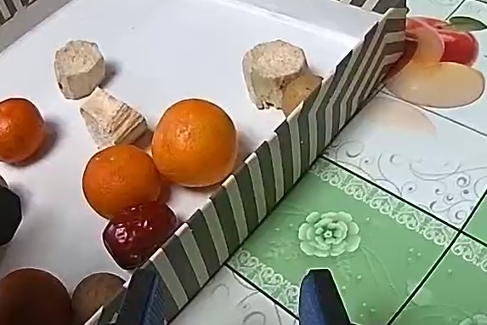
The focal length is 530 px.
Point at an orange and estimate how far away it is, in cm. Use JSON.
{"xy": [192, 138], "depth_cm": 19.3}
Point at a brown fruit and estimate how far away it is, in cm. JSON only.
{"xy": [27, 303], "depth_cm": 16.0}
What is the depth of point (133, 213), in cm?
18.7
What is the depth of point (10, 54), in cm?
31.3
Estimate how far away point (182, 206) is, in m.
0.20
